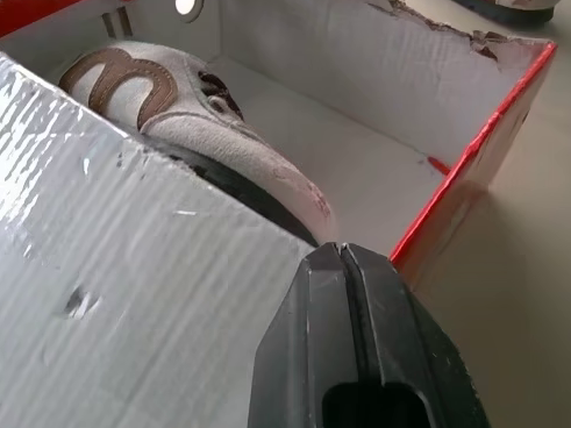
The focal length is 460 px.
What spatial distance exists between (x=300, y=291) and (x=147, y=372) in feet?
0.116

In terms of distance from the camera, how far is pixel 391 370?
0.060m

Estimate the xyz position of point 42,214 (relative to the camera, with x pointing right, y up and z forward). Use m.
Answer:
(-0.054, 0.000, 0.105)

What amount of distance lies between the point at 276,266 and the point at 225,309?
0.51 inches

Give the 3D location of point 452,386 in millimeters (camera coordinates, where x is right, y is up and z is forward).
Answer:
(22, -23, 59)

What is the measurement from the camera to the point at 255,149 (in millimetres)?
123

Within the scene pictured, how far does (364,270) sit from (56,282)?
66 millimetres

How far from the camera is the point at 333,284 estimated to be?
7.8 centimetres

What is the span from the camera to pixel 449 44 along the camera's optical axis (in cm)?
17.5

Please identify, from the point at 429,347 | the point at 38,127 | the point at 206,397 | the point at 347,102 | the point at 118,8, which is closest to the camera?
the point at 429,347

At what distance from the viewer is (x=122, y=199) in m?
0.100

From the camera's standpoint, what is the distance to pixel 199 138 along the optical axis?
122 mm

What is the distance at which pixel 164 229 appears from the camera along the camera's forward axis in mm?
96

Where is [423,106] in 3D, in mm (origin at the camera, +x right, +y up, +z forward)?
(59, 46, 196)

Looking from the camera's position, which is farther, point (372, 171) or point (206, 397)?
point (372, 171)

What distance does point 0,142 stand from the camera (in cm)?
11.3

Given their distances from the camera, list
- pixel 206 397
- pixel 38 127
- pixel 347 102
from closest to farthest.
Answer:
pixel 206 397
pixel 38 127
pixel 347 102

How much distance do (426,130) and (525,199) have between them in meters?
0.059

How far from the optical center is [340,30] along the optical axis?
199 mm

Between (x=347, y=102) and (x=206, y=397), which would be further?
(x=347, y=102)

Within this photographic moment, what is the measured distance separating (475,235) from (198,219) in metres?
0.147

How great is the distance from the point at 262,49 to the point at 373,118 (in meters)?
0.066

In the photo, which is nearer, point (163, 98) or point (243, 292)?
point (243, 292)
